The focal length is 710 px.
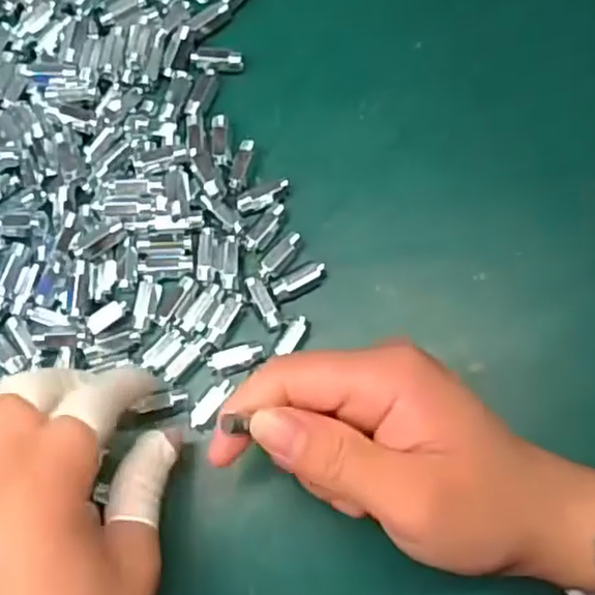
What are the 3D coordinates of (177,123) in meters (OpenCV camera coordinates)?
(-0.065, -0.092, 0.370)

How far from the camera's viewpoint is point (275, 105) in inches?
15.03

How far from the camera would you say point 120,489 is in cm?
27.7

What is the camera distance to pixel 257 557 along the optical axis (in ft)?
1.104

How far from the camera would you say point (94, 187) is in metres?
0.357

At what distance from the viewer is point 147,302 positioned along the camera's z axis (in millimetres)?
344

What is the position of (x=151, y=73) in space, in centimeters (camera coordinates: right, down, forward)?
(-8.0, -12.1, 37.7)

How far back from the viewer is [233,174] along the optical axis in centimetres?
36.1

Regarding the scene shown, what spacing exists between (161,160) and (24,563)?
0.202m

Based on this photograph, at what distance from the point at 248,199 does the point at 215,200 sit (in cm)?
1.7

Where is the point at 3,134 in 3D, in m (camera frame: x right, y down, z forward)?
(-0.159, -0.088, 0.367)

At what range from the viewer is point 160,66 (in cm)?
37.7

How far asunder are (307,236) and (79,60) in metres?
0.153

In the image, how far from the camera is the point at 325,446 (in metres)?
0.255

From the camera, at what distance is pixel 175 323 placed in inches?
13.41

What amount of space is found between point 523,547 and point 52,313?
231 mm

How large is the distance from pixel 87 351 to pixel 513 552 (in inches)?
7.97
